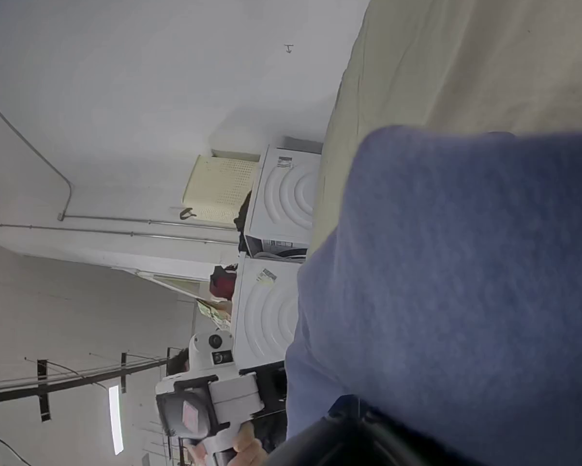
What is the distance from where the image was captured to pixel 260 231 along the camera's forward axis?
1.39 meters

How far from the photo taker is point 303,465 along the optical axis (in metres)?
0.06

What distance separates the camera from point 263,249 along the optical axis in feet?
4.85

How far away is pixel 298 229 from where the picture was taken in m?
1.39

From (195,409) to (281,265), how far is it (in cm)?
114.6

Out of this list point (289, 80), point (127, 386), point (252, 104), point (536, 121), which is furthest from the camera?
point (127, 386)

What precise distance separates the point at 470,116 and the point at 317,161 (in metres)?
1.50

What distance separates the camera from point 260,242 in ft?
4.73

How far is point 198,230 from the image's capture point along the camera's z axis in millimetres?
2370

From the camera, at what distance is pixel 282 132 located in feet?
5.39

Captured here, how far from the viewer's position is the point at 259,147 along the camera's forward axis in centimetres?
181.4

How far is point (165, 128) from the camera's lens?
1.69 meters

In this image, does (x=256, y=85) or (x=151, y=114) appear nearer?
(x=256, y=85)

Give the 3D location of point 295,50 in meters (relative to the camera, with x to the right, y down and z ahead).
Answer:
(-0.026, -0.815, 1.081)

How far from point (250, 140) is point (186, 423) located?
5.762 ft

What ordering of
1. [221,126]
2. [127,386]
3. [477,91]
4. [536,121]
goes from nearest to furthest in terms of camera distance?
[536,121], [477,91], [221,126], [127,386]

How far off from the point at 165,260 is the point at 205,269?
379mm

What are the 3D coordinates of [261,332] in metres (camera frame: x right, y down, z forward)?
(-0.151, 0.450, 1.221)

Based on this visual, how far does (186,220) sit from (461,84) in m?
2.51

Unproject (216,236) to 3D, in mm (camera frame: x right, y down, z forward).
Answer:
(-647, 17, 2349)

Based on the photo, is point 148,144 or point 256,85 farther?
point 148,144

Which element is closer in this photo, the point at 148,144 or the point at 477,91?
the point at 477,91

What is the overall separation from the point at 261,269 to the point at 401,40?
1.19m
